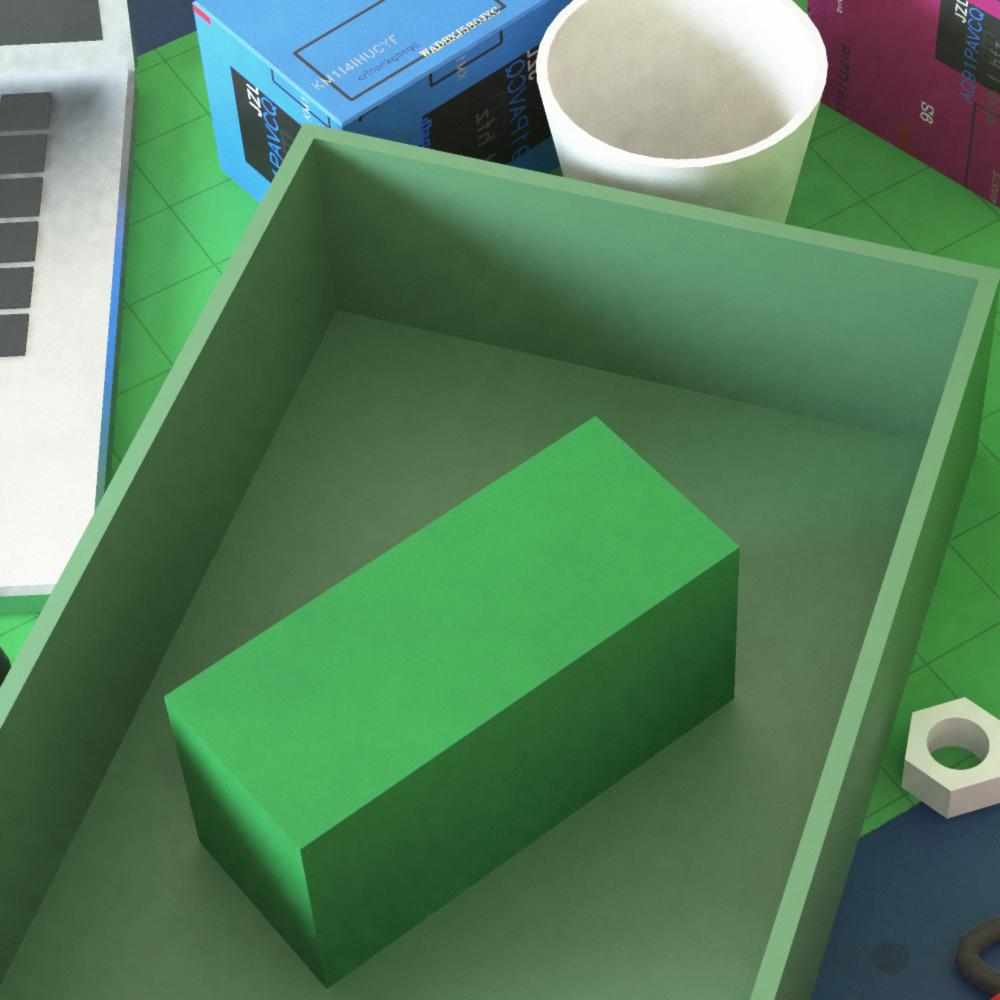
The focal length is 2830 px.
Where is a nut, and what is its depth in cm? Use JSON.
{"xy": [945, 781], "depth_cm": 72.6}
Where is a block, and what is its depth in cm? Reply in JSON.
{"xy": [459, 696], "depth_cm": 68.1}
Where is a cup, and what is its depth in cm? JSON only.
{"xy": [685, 98], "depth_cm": 85.7}
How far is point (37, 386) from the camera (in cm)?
82.5
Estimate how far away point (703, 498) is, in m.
0.800
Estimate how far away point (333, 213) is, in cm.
81.7
